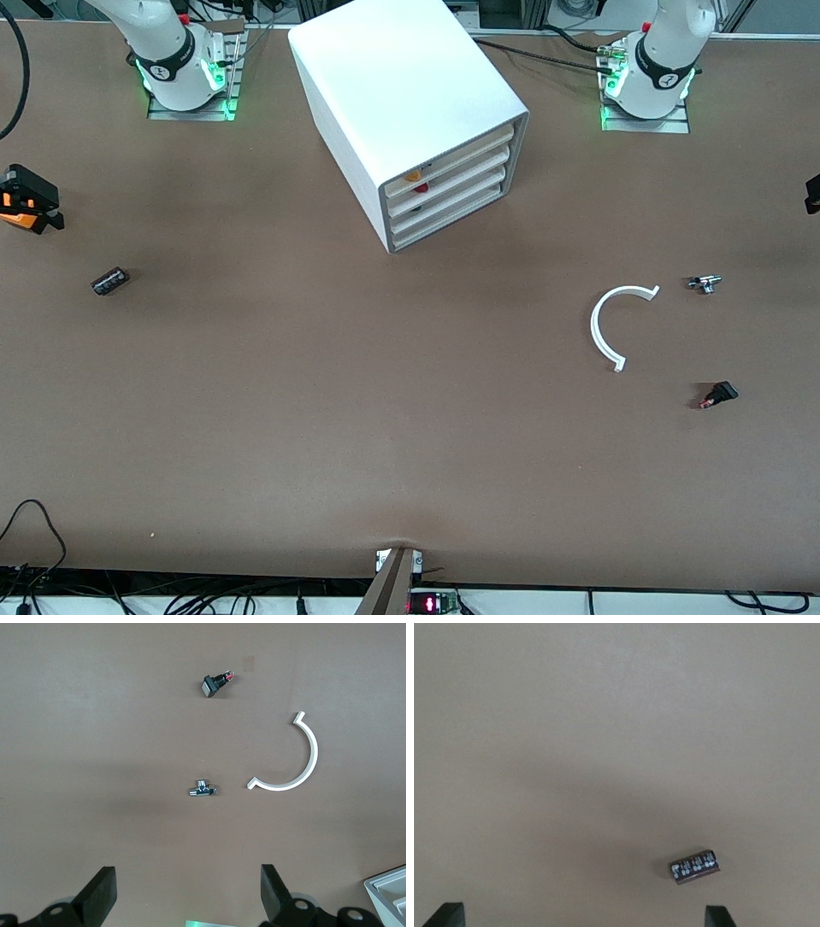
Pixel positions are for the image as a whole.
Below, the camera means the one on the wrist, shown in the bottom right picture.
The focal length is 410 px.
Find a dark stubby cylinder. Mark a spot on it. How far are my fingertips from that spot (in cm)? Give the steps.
Where the fingertips would meet: at (589, 916), depth ≈ 16.4 cm
Dark stubby cylinder: at (695, 866), depth ≈ 54.2 cm
Forward = object depth - fingertip depth = 54.2 - 16.4 = 37.8 cm
Right of the fingertips ≈ 11.6 cm
Down from the fingertips ≈ 7.2 cm
Total distance = √(forward² + right² + down²) = √(37.8² + 11.6² + 7.2²) = 40.2 cm
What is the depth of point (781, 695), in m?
0.534
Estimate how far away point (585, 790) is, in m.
0.562
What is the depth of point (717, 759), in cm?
54.9
